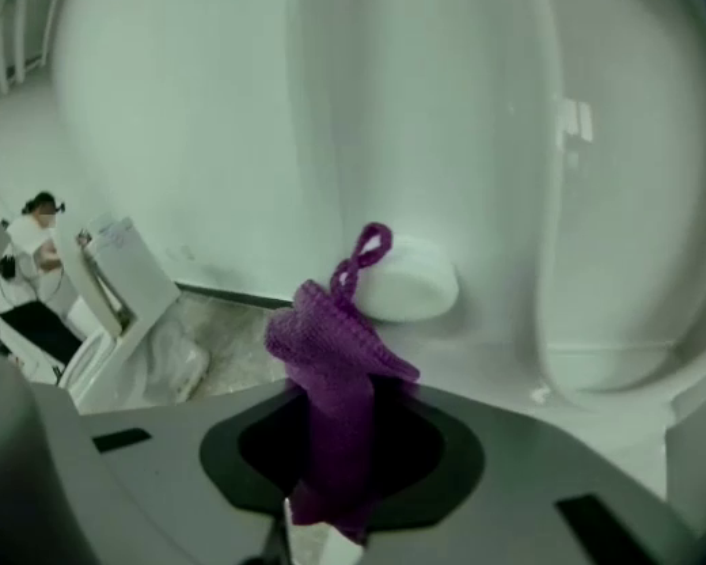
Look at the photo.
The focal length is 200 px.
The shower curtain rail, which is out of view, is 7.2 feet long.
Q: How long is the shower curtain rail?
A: The shower curtain rail is 7.2 feet long.
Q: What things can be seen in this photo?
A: A gripper, a purple cloth, a toilet, a person, white walls and a floor
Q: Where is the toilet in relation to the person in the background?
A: Next to the person
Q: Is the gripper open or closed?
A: The gripper is closed on the item it is holding.
Q: From the camera, how far is the spot at pixel (325, 417), in millimetres? A rough figure will do. Say it as you would aloud.
A: Eighty-seven millimetres
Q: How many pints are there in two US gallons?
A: 16 pints
Q: Compared with the spot at pixel (215, 189), is the purple cloth at (334, 367) farther from the camera? Reply YES or NO.
A: NO
